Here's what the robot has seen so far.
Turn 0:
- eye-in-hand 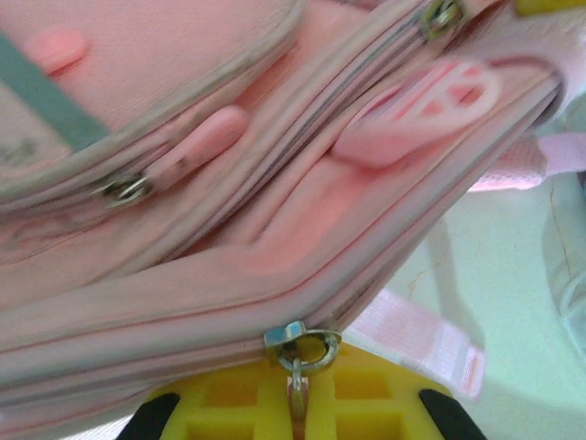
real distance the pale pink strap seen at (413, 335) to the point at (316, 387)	5.7 in
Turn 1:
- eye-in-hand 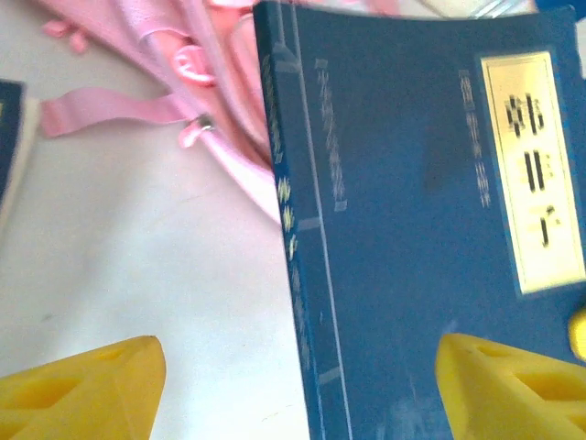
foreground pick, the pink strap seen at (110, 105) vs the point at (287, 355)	the pink strap seen at (110, 105)
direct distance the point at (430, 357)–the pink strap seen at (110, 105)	10.8 in
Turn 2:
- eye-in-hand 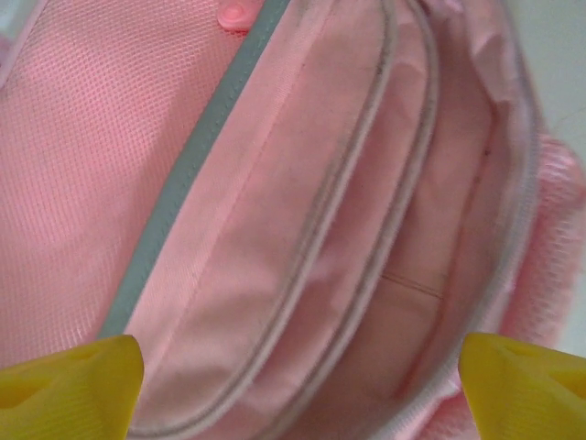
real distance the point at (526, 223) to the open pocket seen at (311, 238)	2.9 in
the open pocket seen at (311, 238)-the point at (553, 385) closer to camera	the point at (553, 385)
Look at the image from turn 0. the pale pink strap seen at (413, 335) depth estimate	7.6 in
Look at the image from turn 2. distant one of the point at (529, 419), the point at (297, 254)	the point at (297, 254)
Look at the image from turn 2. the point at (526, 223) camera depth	4.8 in
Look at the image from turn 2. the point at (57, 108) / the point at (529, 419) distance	7.2 in
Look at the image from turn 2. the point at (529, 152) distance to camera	4.8 in
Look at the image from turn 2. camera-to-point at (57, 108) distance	5.8 in
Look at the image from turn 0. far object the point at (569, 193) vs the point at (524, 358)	the point at (569, 193)
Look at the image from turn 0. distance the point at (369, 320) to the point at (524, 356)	3.5 in
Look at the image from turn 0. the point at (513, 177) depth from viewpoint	8.8 in
